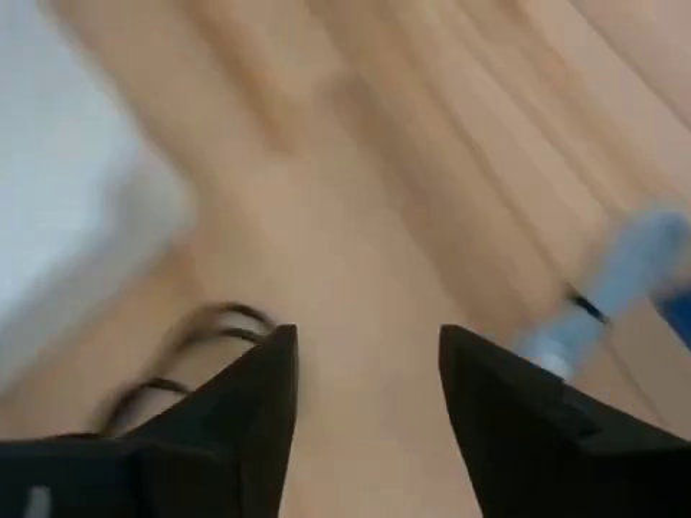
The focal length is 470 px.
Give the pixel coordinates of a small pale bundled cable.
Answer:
[608,281]

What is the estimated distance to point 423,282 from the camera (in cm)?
23.6

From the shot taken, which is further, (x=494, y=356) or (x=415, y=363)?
(x=415, y=363)

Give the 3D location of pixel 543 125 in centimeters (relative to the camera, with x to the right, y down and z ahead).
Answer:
(10.4, -7.0, 24.6)

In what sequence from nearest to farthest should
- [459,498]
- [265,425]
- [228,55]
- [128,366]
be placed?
[265,425], [459,498], [128,366], [228,55]

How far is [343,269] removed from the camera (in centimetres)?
24.2

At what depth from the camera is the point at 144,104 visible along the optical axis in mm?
276

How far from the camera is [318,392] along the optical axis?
0.230 meters

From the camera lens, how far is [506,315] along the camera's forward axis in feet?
0.749

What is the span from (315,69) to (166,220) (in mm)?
121

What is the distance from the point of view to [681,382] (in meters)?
0.213

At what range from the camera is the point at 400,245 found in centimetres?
24.1

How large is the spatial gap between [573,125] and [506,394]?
0.701 ft

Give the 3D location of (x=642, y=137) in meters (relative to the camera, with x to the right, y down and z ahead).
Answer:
(0.151, -0.062, 0.239)

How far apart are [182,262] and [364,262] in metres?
0.100

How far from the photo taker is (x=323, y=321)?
0.779ft
